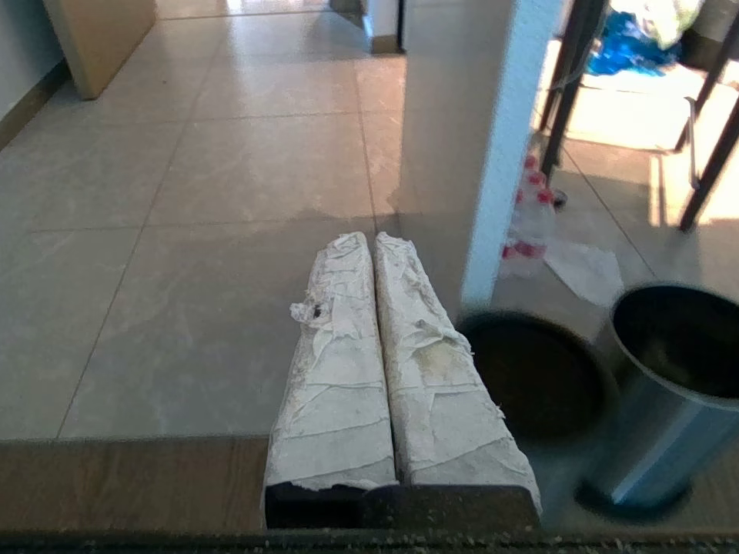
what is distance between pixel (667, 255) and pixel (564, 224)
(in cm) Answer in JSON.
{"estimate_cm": 23.6}
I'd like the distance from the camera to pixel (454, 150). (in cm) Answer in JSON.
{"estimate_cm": 66.9}
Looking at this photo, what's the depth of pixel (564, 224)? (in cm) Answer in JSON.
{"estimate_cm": 130.3}
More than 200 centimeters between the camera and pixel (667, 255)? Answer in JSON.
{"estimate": false}
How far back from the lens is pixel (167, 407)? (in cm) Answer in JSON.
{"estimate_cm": 88.2}
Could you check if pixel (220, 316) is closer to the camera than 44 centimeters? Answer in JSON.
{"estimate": false}
